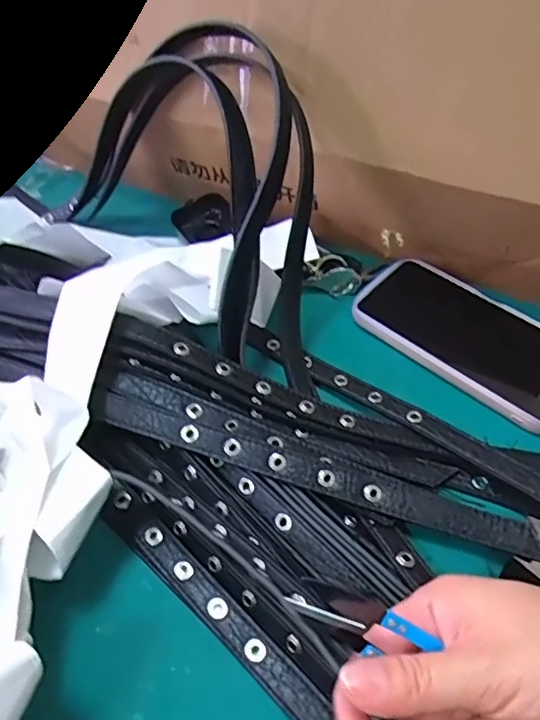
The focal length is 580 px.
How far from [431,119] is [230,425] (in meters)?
0.267

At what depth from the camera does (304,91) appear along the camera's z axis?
40.9cm

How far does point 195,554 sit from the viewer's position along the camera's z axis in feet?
1.099

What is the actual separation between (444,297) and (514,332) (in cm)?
6.3

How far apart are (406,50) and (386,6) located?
3.2 cm

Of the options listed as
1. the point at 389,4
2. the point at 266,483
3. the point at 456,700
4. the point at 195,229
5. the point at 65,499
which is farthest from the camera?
the point at 195,229

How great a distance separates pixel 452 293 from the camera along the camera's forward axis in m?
0.475

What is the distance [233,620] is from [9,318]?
250 mm

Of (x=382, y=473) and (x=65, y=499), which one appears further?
(x=382, y=473)

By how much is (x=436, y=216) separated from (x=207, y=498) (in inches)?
10.18

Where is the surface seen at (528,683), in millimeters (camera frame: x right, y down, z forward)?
(88, 110, 196)

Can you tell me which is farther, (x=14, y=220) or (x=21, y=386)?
(x=14, y=220)

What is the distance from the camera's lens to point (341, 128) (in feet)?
1.349

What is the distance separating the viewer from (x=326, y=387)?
1.342ft

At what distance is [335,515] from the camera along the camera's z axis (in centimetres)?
33.9

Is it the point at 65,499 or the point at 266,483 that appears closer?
the point at 65,499

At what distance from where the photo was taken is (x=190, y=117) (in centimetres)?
45.9

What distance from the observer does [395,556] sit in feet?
1.051

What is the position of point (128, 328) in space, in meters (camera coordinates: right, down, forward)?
(-0.093, -0.021, 0.381)

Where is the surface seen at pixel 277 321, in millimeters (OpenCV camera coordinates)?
(6, -29, 441)

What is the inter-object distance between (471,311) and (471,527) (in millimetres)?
208

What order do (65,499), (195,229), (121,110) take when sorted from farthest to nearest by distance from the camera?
(195,229), (121,110), (65,499)

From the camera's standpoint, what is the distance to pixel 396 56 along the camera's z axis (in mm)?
413
